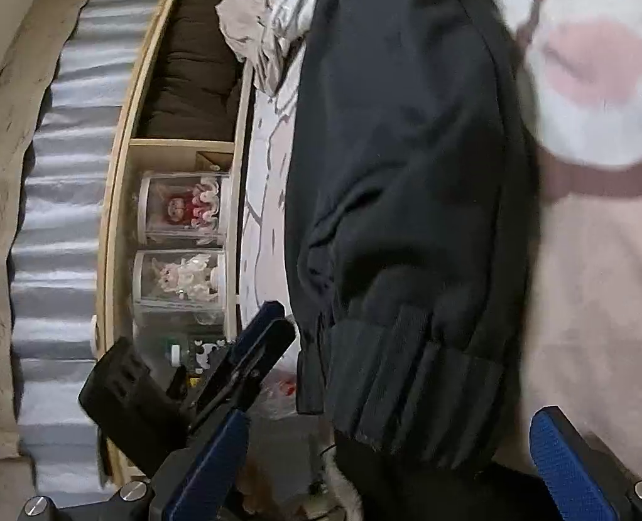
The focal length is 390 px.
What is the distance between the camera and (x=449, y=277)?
0.396ft

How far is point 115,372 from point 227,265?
584 mm

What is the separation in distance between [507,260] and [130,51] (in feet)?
4.458

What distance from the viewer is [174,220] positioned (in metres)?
0.851

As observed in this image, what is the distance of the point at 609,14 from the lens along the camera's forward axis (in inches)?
2.82

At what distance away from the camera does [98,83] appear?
100.5cm

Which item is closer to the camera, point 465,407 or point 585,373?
point 585,373

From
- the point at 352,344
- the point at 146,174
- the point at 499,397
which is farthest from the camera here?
the point at 146,174

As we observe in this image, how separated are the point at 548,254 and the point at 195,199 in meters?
0.858

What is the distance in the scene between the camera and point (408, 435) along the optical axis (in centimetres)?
11.6

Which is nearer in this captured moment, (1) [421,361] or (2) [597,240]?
(2) [597,240]

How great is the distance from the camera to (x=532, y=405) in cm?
10.2

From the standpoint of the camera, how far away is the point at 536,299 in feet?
0.341

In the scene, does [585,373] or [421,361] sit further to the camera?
[421,361]

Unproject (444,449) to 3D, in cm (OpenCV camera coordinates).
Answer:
(4.0, 6.4, 11.5)

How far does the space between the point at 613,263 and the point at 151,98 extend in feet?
3.151

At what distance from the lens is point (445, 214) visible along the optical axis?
0.121 meters

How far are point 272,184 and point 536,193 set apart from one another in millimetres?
462

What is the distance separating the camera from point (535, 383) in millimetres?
101

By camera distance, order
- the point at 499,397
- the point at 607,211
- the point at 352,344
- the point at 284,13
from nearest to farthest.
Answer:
1. the point at 607,211
2. the point at 499,397
3. the point at 352,344
4. the point at 284,13

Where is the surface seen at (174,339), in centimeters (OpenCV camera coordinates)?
(-34.2, 17.1, 83.8)

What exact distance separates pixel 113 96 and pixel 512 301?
50.36 inches

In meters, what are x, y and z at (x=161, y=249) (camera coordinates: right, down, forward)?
(-0.366, -0.032, 0.838)
